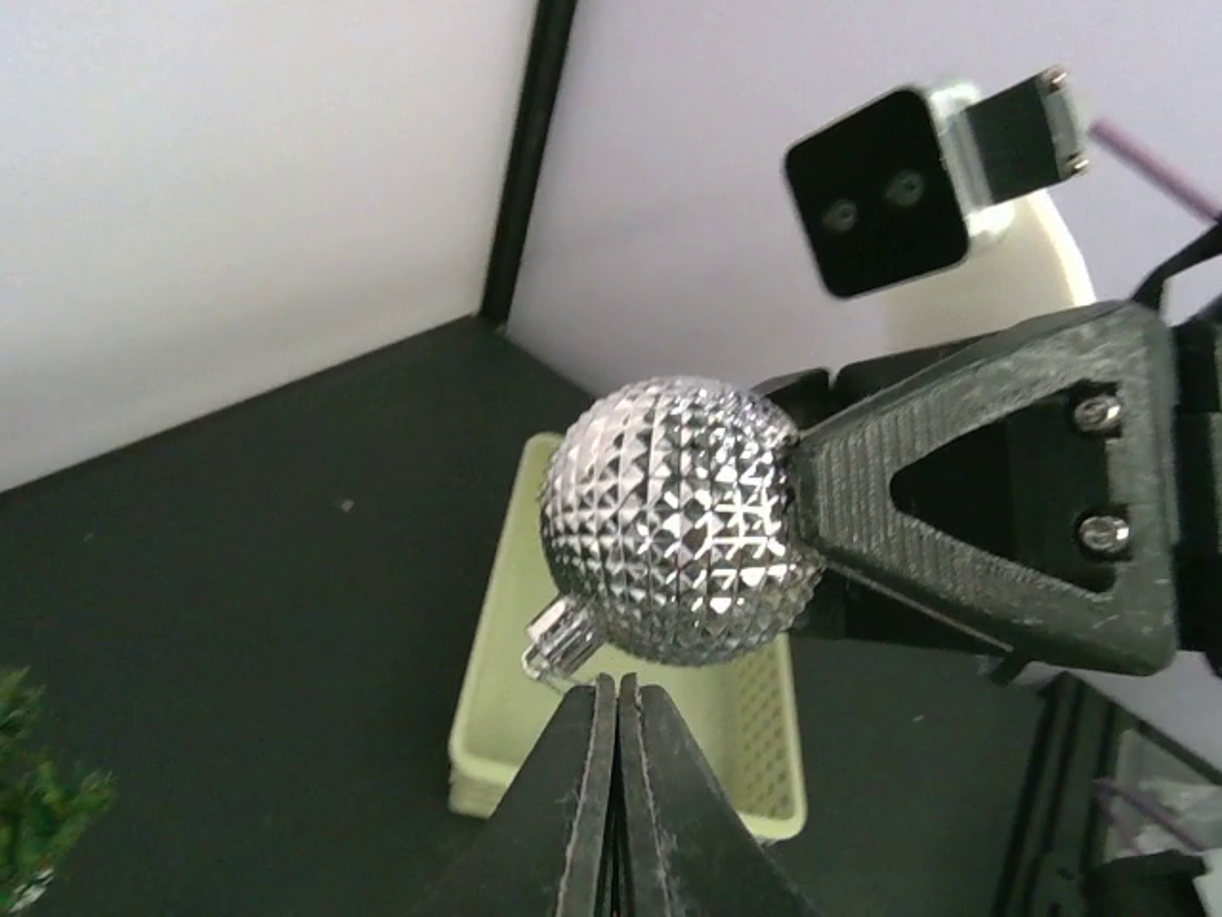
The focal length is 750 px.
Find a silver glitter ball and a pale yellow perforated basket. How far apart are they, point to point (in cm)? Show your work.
Silver glitter ball: pixel (676, 558), depth ~ 10.5 cm
Pale yellow perforated basket: pixel (736, 705), depth ~ 54.8 cm
Gap in the image plane ~ 18.2 cm
Depth gap = 54.8 - 10.5 = 44.3 cm
Distance = sqrt(gap in the image plane**2 + depth gap**2) = sqrt(18.2**2 + 44.3**2) = 47.9 cm
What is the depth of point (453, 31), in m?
0.644
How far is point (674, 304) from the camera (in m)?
0.788
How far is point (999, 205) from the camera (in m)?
0.164
